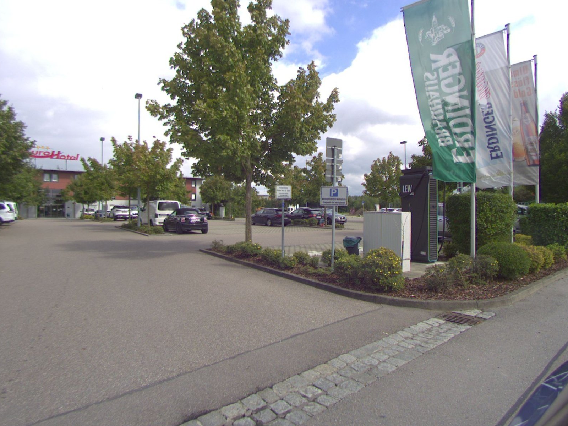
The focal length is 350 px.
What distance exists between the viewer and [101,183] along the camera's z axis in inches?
1312

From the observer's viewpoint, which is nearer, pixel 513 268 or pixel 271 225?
pixel 513 268

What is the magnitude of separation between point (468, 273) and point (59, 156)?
73352 millimetres

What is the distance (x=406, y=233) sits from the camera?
25.8 feet

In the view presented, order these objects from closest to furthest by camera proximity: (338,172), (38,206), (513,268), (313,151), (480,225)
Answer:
(513,268)
(480,225)
(313,151)
(338,172)
(38,206)

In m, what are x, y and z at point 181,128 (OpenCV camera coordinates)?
(-2.91, -2.30, 9.85)

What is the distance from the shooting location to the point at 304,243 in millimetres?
14386

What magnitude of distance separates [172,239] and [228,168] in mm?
6442

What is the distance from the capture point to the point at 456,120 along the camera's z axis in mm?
8409

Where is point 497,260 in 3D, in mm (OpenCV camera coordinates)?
(4031, 858, 6865)

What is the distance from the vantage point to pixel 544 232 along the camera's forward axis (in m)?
10.7

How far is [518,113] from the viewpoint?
41.2 feet

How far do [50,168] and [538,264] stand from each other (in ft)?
237

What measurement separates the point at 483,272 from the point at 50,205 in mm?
73008

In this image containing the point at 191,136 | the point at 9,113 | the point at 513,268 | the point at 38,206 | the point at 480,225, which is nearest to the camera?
the point at 513,268

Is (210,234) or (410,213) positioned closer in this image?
(410,213)

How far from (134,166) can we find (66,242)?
804cm

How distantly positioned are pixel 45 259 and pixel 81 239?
6.30m

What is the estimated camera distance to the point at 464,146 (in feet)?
27.5

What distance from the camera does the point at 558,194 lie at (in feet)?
46.1

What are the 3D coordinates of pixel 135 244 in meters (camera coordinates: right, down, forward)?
(-5.59, 1.13, 13.05)

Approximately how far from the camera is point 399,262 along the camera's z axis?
6404 millimetres

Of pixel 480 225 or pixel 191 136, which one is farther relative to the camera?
pixel 191 136
